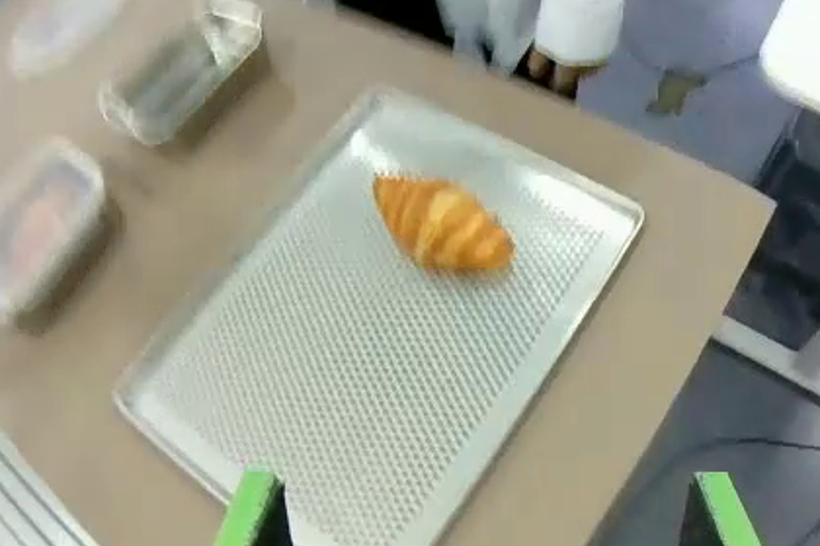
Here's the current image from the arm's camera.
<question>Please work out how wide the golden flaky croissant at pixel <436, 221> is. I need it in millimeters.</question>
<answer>My estimate is 73 mm.</answer>
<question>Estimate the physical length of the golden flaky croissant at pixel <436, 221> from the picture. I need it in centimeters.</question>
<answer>close to 10.5 cm</answer>
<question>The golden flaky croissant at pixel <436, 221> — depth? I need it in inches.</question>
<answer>About 23.0 in.</answer>
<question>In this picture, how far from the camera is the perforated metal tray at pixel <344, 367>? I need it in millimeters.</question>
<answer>The depth is 582 mm.</answer>
